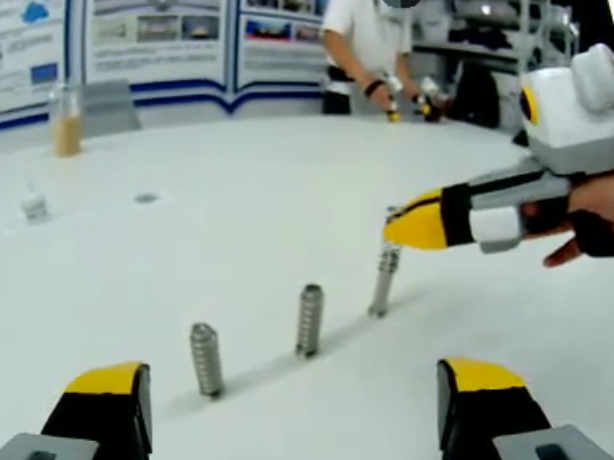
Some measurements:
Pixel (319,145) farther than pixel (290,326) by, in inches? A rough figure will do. 23 inches
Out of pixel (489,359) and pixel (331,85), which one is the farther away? pixel (331,85)
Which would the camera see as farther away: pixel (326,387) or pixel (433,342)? pixel (433,342)
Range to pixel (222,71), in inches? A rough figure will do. 81 inches
